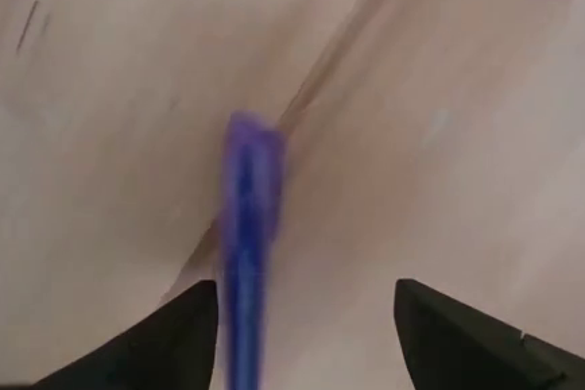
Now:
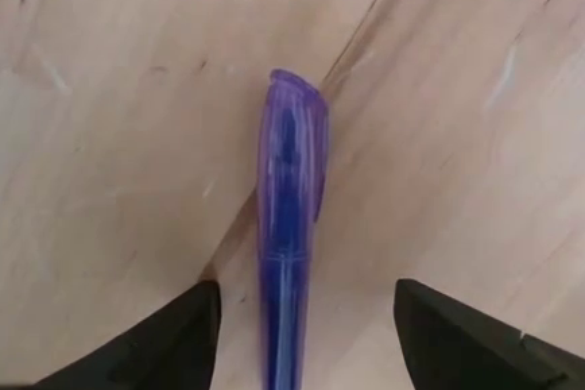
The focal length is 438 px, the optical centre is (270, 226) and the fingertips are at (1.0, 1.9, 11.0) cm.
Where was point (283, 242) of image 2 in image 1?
[245, 260]
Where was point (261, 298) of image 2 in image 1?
[225, 307]
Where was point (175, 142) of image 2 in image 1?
[149, 171]
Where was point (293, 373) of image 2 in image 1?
[253, 374]
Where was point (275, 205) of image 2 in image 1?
[236, 229]
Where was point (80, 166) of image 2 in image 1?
[64, 190]
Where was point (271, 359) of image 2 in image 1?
[234, 362]
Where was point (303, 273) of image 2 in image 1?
[263, 285]
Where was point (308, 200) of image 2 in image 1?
[265, 225]
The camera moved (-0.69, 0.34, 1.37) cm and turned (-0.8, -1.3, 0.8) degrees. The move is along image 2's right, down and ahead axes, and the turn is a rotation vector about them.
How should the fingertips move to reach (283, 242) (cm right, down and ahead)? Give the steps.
Same point in image 1: (245, 260)
Lens distortion: small
With the camera's turn undone = (245, 260) rotated by (0.8, 1.3, -0.8) degrees = (255, 254)
Disparity in x = 255 - 283 = -28 px
Pixels from centre = 255 - 270 = -15 px
Depth = (focal length * move right - pixels from centre * move ahead) / disparity = (438 * (-0.69) - (-15) * 1.37) / (-28) = (-302.22 - (-20.55)) / (-28) = -281.67 / (-28) = 10.1 cm
Right of the camera = (x - centre x) * depth / focal length = (283 - 270) * 10.1 / 438 = 0.3 cm
Down from the camera = (y - centre y) * depth / focal length = (242 - 226) * 10.1 / 438 = 0.4 cm
Offset = (right, down, depth) - fingertips = (0.3, 0.4, 10.1) - (1.0, 1.9, 11.0) = (-0.7, -1.5, -0.9) cm
Would closing now pinch that exact spot? maybe
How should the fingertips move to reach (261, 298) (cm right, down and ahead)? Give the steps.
Same point in image 1: (225, 307)
Lens distortion: small
With the camera's turn undone = (225, 307) rotated by (0.8, 1.3, -0.8) degrees = (236, 301)
Disparity in x = 236 - 261 = -25 px
Pixels from centre = 236 - 270 = -34 px
Depth = (focal length * move right - pixels from centre * move ahead) / disparity = (438 * (-0.69) - (-34) * 1.37) / (-25) = (-302.22 - (-46.58)) / (-25) = -255.64 / (-25) = 10.2 cm
Right of the camera = (x - centre x) * depth / focal length = (261 - 270) * 10.2 / 438 = -0.2 cm
Down from the camera = (y - centre y) * depth / focal length = (298 - 226) * 10.2 / 438 = 1.7 cm
Offset = (right, down, depth) - fingertips = (-0.2, 1.7, 10.2) - (1.0, 1.9, 11.0) = (-1.2, -0.2, -0.8) cm
Would closing now pinch that exact spot? yes
